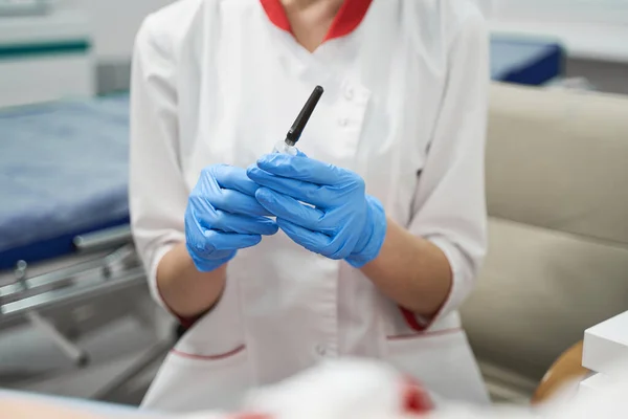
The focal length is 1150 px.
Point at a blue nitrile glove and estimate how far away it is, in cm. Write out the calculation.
Pixel: (332, 208)
Edges: (256, 163), (381, 246)
Apparent size = √((381 − 256)² + (246 − 163)²) = 150 px
Real size ≈ 16.0 cm
Distance = focal length × real size / apparent size = 1150 × 16.0 / 150 = 122.7 cm
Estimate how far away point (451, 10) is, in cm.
139.9
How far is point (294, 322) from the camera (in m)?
1.416
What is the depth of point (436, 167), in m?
1.413
